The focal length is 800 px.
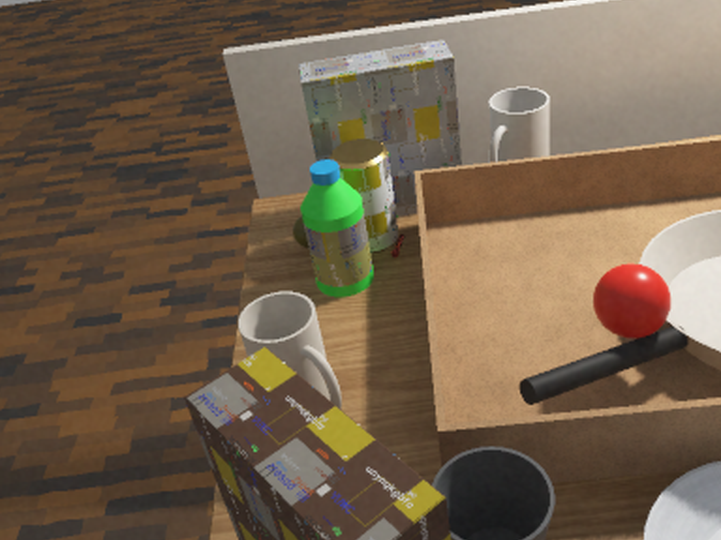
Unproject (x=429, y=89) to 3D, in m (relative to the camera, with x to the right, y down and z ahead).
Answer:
(0.078, -0.206, 0.899)

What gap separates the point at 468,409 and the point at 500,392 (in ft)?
0.116

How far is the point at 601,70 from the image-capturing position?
3.595 ft

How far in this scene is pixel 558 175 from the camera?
927 mm

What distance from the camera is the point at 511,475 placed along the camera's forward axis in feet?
1.942

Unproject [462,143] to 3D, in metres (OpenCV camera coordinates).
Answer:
(0.150, -0.185, 1.156)

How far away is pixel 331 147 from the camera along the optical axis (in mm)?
929

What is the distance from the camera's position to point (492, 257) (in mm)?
898

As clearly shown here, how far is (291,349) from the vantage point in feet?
2.222

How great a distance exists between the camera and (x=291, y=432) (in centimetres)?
45.4

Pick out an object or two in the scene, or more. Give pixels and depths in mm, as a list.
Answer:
- cup (496, 514): 616 mm
- box (387, 109): 909 mm
- can (372, 186): 886 mm

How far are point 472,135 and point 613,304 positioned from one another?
529 millimetres

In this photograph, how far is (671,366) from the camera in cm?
72.9
